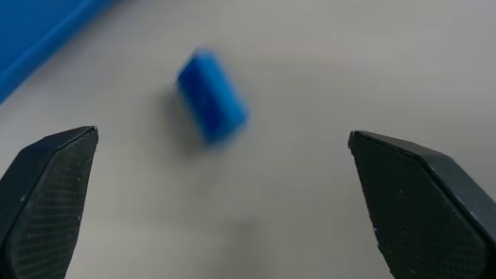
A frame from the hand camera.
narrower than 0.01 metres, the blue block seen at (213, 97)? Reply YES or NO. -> NO.
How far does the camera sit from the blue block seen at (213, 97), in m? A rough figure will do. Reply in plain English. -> The distance between the lens and the blue block seen at (213, 97) is 0.14 metres.
